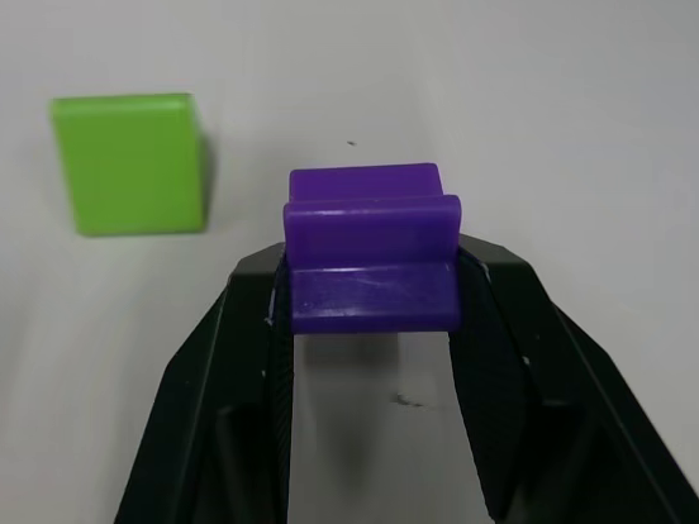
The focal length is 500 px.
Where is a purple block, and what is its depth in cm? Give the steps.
Location: (371, 232)
Edge pixels: (287, 249), (456, 247)
Apparent span = sqrt((456 - 287)^2 + (249 - 247)^2) = 169 px
Physical span ≈ 2.9 cm
Distance from the camera = focal length * physical span / apparent span = 500 * 2.9 / 169 = 8.6 cm
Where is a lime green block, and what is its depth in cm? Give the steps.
Location: (132, 151)
Edge pixels: (64, 167), (203, 161)
Apparent span = sqrt((203 - 64)^2 + (167 - 161)^2) = 139 px
Physical span ≈ 3.3 cm
Distance from the camera = focal length * physical span / apparent span = 500 * 3.3 / 139 = 11.9 cm
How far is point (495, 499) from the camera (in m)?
0.069
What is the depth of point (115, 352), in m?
0.114
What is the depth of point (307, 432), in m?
0.103
